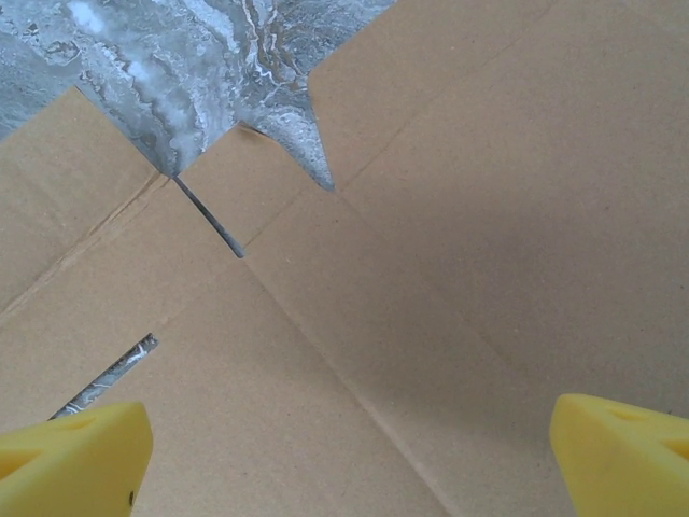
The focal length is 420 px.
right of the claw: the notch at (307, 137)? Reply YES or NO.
NO.
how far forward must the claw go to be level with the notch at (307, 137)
About 13.6cm.
